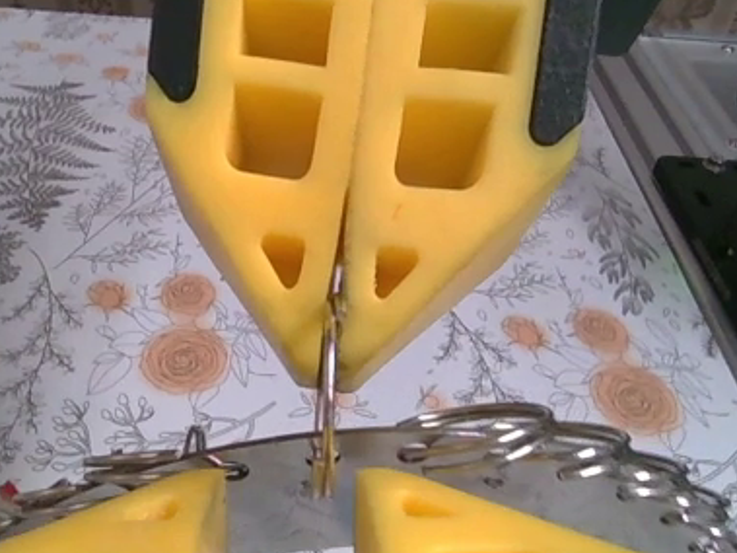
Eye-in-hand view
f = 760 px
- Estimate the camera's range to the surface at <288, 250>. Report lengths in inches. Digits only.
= 3.5
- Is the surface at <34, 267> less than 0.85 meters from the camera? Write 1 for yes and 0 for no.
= 1
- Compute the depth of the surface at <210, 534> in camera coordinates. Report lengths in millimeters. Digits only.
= 83
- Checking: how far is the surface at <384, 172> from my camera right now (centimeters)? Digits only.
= 8.7
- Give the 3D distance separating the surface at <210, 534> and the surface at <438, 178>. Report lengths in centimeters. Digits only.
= 5.1
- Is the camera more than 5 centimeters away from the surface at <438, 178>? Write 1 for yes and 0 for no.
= 1
